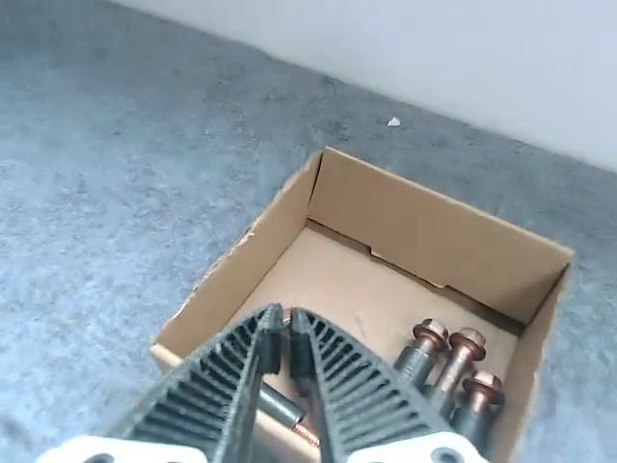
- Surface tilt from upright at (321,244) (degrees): 88 deg
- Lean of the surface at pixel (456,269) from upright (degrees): 22 deg
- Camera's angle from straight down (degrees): 37 deg
